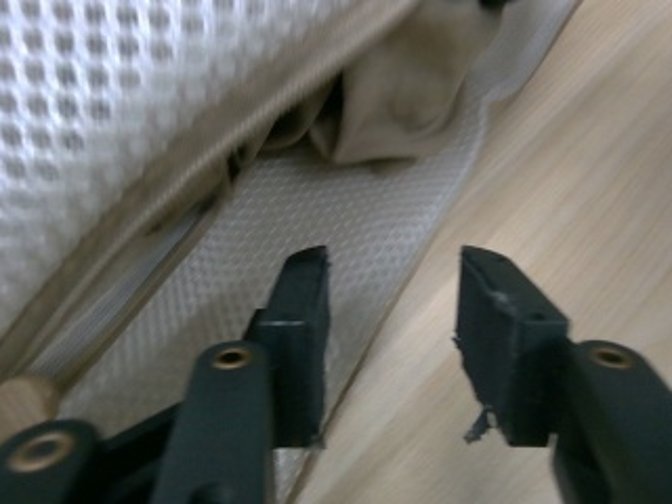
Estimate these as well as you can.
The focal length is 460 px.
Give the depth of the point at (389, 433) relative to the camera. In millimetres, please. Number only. 125
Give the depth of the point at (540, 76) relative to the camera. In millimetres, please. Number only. 192
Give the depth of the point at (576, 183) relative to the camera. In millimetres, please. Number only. 166
